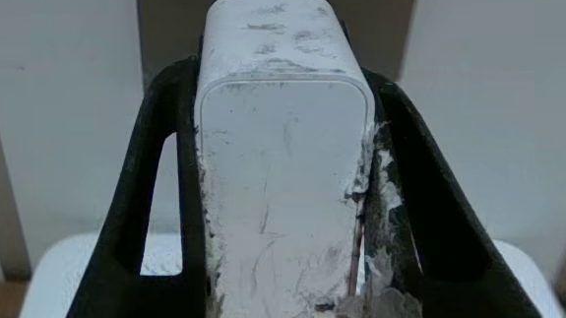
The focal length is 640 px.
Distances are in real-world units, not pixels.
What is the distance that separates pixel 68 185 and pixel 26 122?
0.124 ft

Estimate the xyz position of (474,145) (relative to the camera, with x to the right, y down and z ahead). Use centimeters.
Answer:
(9.0, -0.7, 31.3)

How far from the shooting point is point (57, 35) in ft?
0.896

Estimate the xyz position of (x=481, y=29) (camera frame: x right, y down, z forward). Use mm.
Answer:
(83, -56, 275)

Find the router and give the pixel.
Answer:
[32,302]

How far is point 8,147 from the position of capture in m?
0.301

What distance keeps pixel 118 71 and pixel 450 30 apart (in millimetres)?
147

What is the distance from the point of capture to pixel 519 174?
0.321 metres

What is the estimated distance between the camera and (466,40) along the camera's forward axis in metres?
0.279

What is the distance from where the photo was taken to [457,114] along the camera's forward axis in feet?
0.989

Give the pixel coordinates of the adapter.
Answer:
(283, 165)

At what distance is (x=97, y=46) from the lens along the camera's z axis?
0.907 feet

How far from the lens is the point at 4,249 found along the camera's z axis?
0.994 feet

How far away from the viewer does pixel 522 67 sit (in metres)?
0.289
